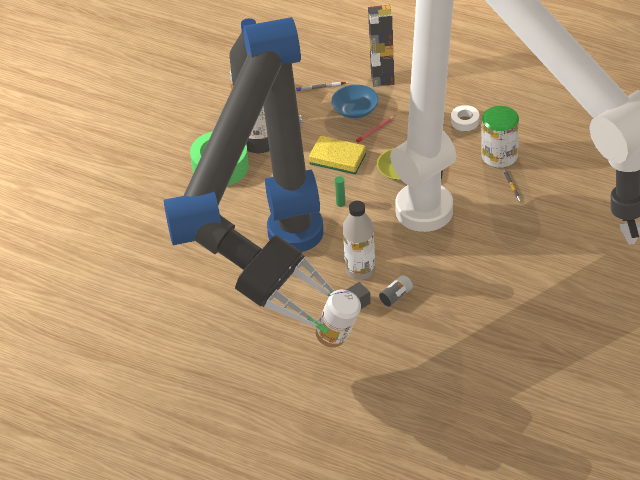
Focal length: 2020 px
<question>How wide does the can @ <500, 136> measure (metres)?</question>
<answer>0.07 meters</answer>
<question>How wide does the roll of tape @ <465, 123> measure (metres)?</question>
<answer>0.06 meters</answer>
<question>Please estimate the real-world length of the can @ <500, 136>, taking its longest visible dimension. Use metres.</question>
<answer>0.12 meters</answer>
